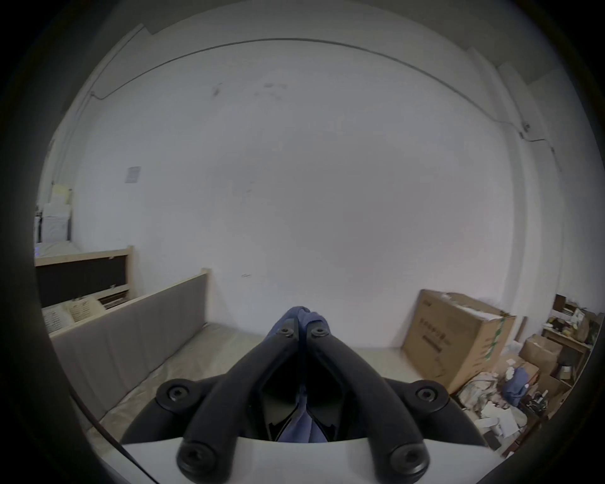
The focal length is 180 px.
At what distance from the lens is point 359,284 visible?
3.597ft

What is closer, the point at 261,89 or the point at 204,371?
the point at 204,371

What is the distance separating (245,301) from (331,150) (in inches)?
45.42

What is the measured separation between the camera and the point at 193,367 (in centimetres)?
61.7

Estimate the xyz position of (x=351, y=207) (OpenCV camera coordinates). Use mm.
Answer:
(302, -217, 1075)

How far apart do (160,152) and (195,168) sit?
1.630ft

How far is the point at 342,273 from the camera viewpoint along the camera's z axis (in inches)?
43.16

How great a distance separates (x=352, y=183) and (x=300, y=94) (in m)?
0.820

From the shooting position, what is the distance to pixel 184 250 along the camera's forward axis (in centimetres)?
111.5

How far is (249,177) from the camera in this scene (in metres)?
1.090

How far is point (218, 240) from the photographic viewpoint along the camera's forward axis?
1.108 metres

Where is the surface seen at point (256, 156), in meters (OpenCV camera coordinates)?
(-0.308, -0.575, 1.083)

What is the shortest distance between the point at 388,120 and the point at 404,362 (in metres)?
1.732

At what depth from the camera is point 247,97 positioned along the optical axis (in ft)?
3.508

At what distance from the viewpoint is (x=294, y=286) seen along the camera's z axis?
1107 mm

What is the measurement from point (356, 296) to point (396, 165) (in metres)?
0.930

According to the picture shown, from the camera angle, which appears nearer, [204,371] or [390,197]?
[204,371]

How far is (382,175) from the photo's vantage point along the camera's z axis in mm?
1053

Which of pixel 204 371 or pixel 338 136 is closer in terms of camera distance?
pixel 204 371

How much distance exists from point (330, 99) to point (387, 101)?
1.522 feet

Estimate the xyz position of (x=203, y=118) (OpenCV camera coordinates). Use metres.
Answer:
(-0.813, -1.017, 1.084)
